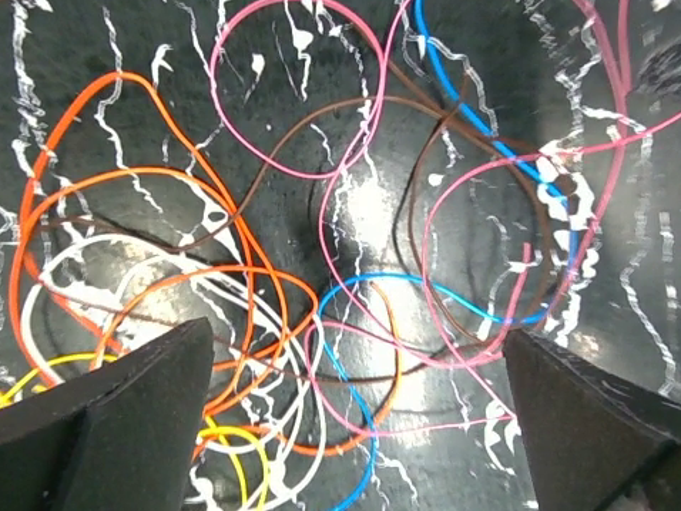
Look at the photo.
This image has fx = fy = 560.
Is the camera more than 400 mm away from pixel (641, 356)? Nope
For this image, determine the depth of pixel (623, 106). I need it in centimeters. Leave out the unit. 25.6
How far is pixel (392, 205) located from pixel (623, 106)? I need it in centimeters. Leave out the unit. 12.1
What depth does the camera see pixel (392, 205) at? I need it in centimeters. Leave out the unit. 24.8
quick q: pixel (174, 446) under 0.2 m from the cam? Yep
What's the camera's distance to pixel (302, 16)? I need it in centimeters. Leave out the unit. 23.4
